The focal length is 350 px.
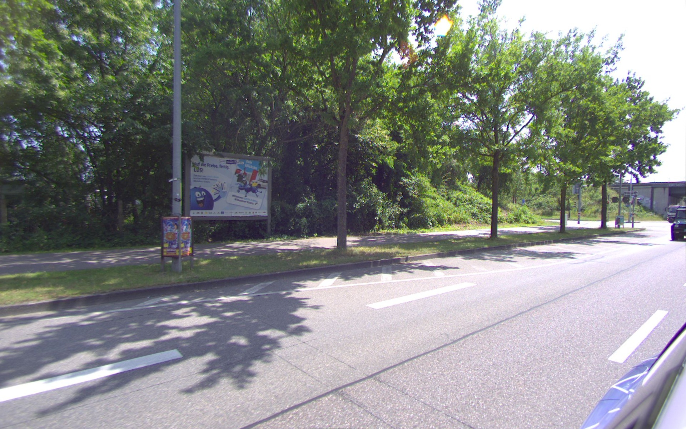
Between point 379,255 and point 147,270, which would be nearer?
point 147,270

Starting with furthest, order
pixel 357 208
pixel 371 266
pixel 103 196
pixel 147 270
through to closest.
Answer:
pixel 357 208
pixel 103 196
pixel 371 266
pixel 147 270

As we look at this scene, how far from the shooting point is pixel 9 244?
41.0 feet

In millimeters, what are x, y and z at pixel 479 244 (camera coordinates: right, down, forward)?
(5797, 1347, 14567)

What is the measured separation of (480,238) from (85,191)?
1812cm

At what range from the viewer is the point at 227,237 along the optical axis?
15812 millimetres

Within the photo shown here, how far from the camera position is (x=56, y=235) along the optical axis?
38.3ft

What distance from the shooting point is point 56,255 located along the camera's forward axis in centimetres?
943

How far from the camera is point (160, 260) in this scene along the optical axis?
9157 mm

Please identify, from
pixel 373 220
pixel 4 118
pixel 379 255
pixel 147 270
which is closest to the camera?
pixel 147 270

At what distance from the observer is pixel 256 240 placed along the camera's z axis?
15.6m

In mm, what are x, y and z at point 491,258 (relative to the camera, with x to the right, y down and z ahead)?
(4854, 1470, 11252)

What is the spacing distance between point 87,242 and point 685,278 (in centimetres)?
1706

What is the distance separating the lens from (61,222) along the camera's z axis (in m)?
12.5

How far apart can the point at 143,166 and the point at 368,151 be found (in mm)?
10606

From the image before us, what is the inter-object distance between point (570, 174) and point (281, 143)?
1678 cm

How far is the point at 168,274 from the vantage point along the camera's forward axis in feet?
24.7

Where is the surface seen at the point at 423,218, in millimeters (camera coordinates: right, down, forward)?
(5534, 490, 23091)

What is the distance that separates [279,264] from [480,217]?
2482 cm

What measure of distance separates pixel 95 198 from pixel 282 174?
9.43 meters

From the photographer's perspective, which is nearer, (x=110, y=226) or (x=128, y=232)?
(x=128, y=232)

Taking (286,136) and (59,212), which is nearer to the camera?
(59,212)

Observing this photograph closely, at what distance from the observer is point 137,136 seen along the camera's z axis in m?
11.3
